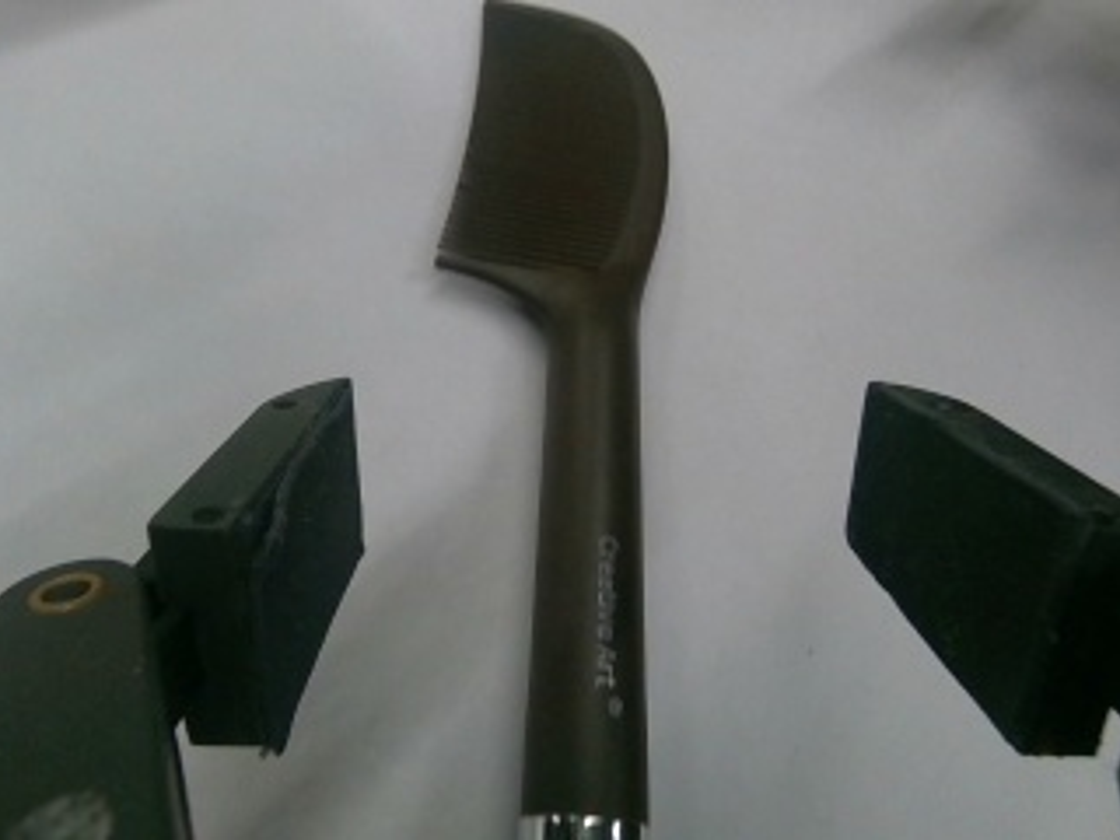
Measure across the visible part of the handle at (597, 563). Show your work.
Physical size ≈ 1.7 cm
Endpoints: (537, 563), (638, 563)
Size in pixels = 638 - 537 = 101 px
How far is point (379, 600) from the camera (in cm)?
13.4
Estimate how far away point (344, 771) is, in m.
0.120
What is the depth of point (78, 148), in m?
0.161
